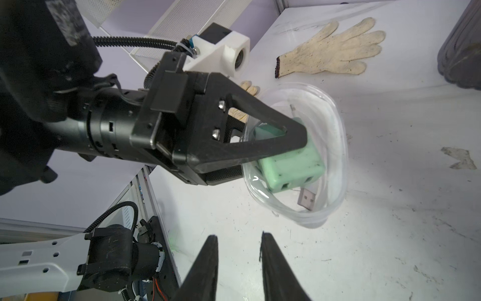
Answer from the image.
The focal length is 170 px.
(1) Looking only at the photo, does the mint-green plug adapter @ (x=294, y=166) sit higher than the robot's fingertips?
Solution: yes
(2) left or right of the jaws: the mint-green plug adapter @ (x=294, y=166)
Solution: right
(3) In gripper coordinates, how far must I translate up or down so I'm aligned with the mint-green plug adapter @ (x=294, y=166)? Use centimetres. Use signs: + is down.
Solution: -2.5
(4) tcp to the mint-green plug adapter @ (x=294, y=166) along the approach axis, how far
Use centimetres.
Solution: 3.6
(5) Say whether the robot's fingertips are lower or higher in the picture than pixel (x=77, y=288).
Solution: higher
